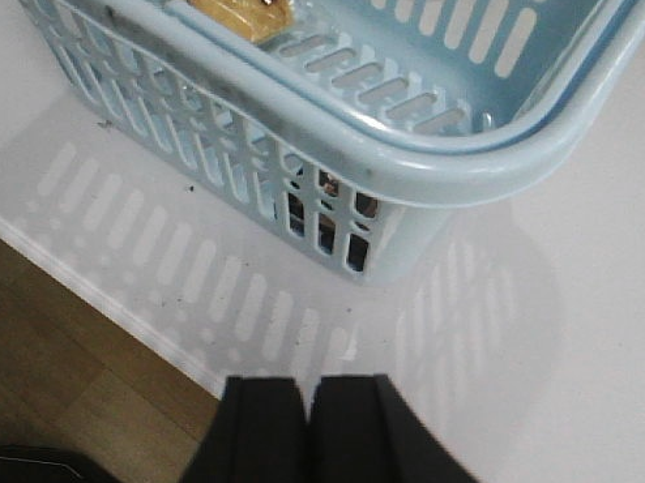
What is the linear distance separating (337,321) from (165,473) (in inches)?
33.30

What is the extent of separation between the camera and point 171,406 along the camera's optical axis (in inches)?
44.85

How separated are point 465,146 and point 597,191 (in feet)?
0.831

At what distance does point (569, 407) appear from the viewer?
36.4cm

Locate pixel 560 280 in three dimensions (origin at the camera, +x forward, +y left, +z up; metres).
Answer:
(0.395, -0.143, -0.023)

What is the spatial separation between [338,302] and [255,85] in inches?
7.57

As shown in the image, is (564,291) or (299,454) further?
(564,291)

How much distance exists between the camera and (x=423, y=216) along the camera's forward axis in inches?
10.81

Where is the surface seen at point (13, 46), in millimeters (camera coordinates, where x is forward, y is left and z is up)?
(446, 216, 136)

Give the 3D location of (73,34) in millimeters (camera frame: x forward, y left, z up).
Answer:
(318, 123, 103)

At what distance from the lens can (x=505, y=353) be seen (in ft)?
1.229

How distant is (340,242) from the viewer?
1.076 ft

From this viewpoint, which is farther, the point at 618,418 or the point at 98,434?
the point at 98,434

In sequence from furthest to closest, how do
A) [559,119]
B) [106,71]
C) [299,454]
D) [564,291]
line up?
[564,291], [106,71], [559,119], [299,454]

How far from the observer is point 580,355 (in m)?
0.376

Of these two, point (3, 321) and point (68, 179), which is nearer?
point (68, 179)

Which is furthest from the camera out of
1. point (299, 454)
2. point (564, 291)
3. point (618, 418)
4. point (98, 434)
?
point (98, 434)

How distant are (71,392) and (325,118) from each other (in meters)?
1.077

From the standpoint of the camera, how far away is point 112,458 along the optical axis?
3.600 ft

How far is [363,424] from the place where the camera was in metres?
0.099

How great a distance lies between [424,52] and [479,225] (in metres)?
0.128

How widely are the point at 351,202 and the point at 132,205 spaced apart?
178 millimetres

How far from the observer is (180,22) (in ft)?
0.744
